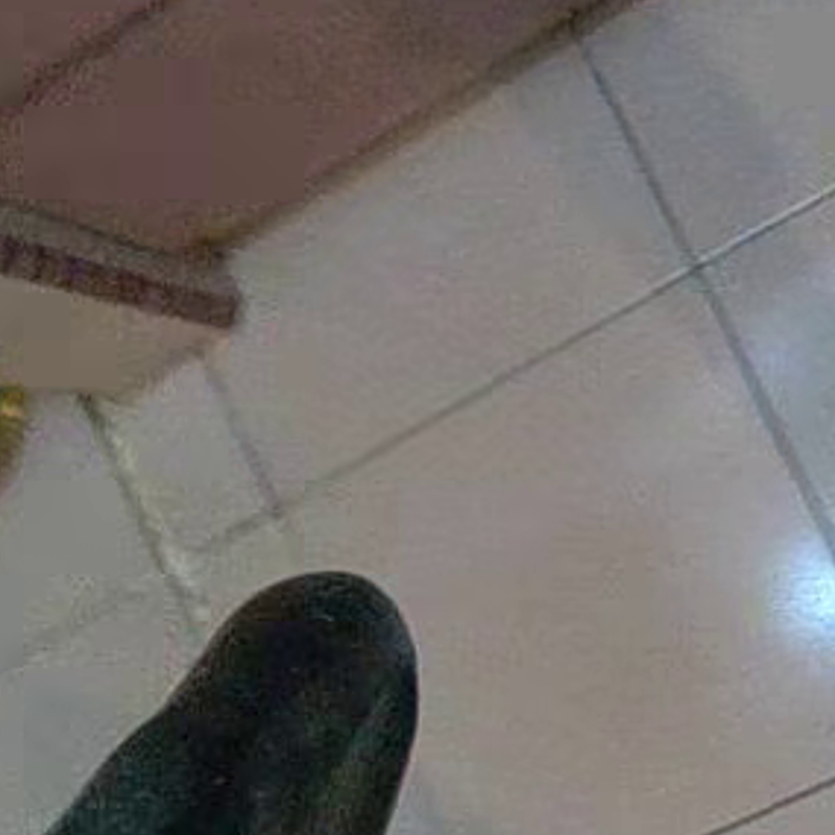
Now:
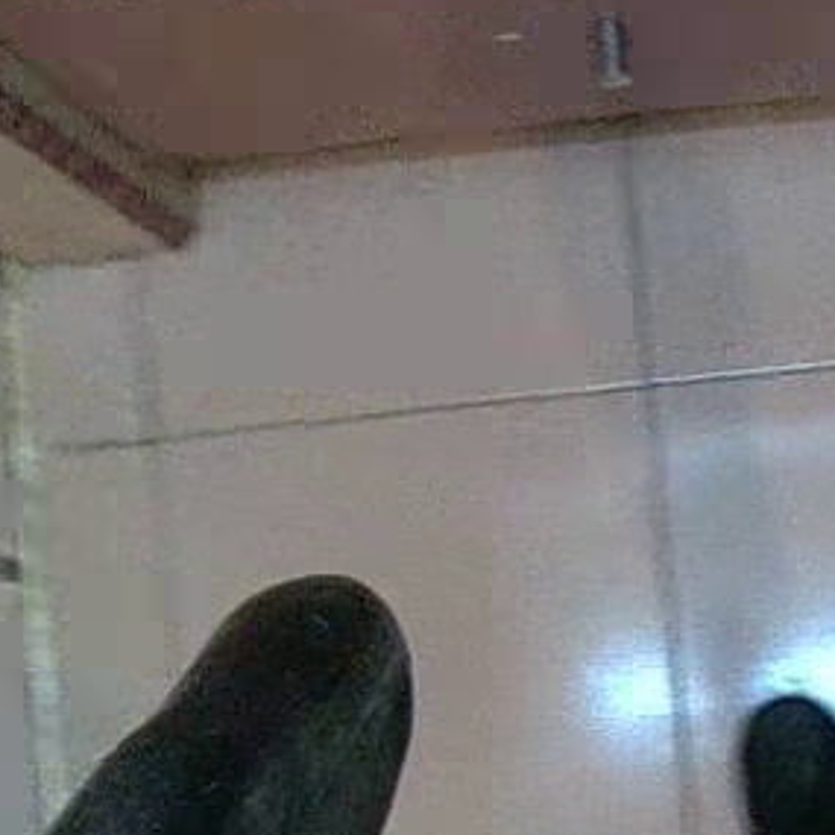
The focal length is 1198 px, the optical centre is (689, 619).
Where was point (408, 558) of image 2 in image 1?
[539, 523]
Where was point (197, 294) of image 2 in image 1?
[263, 359]
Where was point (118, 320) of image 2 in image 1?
[207, 412]
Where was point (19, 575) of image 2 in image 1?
hidden
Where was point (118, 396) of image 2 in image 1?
[234, 484]
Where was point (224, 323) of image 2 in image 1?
[296, 376]
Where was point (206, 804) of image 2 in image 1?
on the gripper
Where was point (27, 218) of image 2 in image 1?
[94, 352]
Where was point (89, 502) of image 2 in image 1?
[247, 584]
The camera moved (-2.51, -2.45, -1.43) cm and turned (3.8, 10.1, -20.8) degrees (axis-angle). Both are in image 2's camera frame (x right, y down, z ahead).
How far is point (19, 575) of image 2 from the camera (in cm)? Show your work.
In image 1: hidden, so can't triangulate
Depth ~ 67.2 cm
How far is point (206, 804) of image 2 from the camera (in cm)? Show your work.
In image 1: it moves with the camera, so can't triangulate
Depth ~ 6.9 cm
